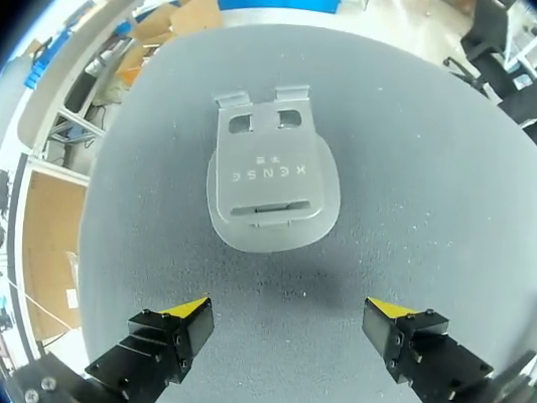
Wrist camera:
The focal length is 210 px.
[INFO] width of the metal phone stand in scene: 8.5cm
